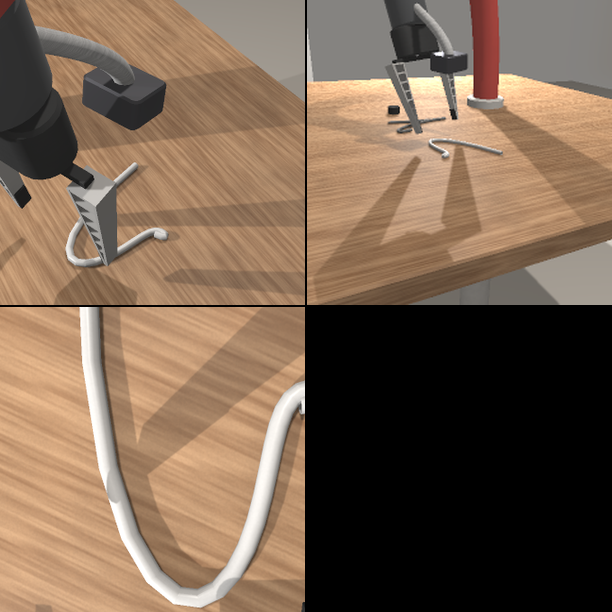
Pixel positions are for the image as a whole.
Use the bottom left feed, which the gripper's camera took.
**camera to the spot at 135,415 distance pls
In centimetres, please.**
12.4

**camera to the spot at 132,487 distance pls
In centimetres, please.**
12.5

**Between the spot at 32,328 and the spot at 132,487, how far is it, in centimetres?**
5.9

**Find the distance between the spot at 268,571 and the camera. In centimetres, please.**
11.7

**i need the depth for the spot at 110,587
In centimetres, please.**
12.7

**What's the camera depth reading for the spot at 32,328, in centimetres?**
13.1

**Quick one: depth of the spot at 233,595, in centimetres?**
11.9

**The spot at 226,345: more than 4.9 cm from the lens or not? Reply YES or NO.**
YES

